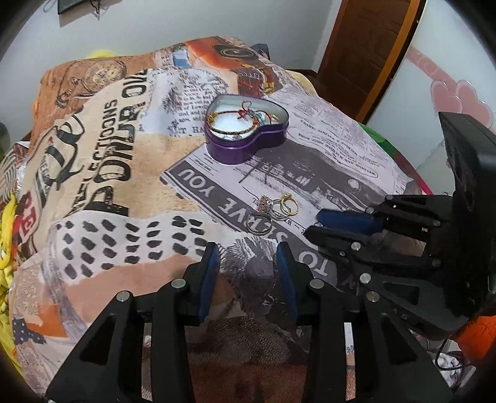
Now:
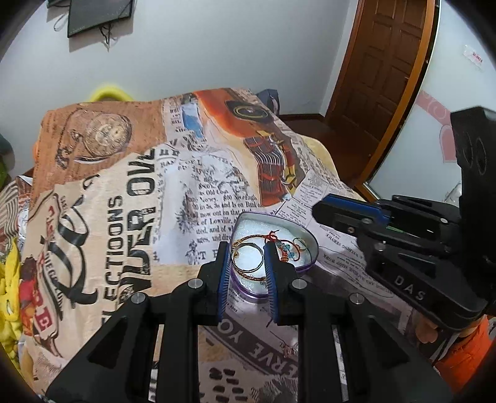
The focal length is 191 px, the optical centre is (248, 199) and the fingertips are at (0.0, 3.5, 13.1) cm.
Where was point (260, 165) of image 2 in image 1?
[240, 76]
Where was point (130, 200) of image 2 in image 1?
[123, 101]
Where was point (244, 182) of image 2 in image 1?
[224, 84]
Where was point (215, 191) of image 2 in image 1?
[198, 89]
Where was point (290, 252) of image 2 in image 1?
[261, 119]
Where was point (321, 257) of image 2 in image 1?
[296, 135]
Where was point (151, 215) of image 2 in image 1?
[141, 107]
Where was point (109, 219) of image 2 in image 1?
[104, 117]
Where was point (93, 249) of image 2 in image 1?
[86, 139]
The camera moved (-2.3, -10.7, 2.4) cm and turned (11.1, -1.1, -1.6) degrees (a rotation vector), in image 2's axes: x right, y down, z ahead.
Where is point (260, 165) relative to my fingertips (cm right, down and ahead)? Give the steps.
Match in image 1: (240, 76)
Lens distortion: too large to triangulate
Depth ≈ 30.9 cm
Right of the camera = (x − centre x) × depth ÷ focal length = (260 − 248) × 30.9 ÷ 191 = 1.9 cm
Down from the camera = (y − centre y) × depth ÷ focal length = (165 − 199) × 30.9 ÷ 191 = -5.5 cm
From the fingertips = (right, down, depth) − fingertips = (1.9, -5.5, 30.9) − (0.0, 3.5, 13.1) = (1.9, -9.0, 17.8) cm
Would the fingertips close on that exact spot? no
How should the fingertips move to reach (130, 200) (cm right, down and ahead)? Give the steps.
Match in image 1: (123, 101)
Lens distortion: too large to triangulate
Depth ≈ 21.0 cm
Right of the camera ≈ -15.2 cm
Down from the camera ≈ 0.1 cm
From the fingertips = (right, down, depth) − fingertips = (-15.2, 0.1, 21.0) − (0.0, 3.5, 13.1) = (-15.2, -3.4, 7.9) cm
Would the fingertips close on that exact spot? no
